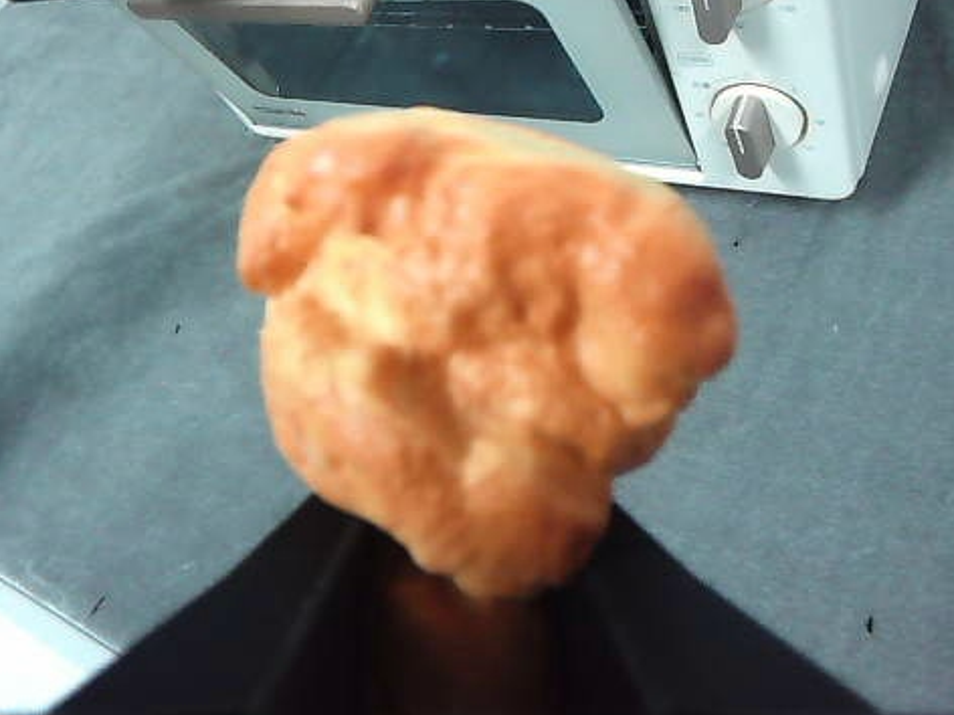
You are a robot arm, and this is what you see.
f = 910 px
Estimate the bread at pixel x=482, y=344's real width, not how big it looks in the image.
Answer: about 2 inches
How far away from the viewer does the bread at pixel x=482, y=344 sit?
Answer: about 3 inches
